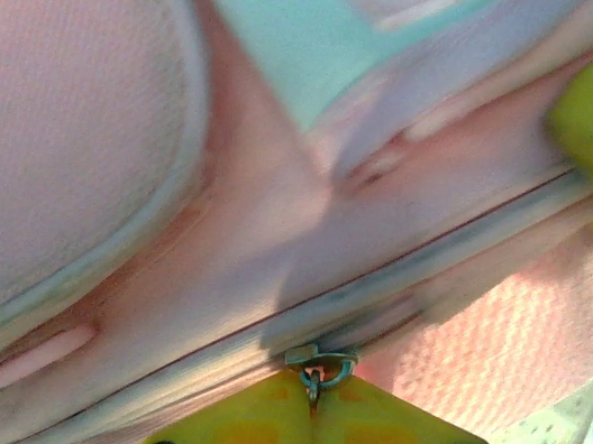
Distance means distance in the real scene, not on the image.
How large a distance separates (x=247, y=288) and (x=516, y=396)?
2.81 inches

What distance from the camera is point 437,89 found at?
0.071 metres

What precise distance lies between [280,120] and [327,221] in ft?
0.070

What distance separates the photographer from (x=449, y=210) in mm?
79

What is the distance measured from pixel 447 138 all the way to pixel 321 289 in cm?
3.6

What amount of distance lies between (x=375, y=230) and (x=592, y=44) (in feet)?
0.155

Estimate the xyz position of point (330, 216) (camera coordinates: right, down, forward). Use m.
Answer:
(0.007, -0.001, 0.084)

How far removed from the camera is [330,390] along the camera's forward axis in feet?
0.261

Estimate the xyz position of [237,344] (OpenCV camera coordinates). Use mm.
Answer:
(-12, 25, 88)

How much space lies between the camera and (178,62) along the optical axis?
0.086 metres

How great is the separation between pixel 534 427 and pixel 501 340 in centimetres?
11.7

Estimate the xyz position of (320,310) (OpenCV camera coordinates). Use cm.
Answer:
(0.5, 1.7, 8.4)

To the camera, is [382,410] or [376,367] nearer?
[382,410]

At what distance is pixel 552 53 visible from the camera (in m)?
0.071

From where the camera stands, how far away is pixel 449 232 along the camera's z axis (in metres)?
0.080

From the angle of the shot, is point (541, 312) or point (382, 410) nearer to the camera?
point (382, 410)

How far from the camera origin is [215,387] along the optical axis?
9.5 cm

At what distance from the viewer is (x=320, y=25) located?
0.257 ft

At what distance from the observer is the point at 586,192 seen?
0.073 metres

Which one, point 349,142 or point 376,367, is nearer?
point 349,142
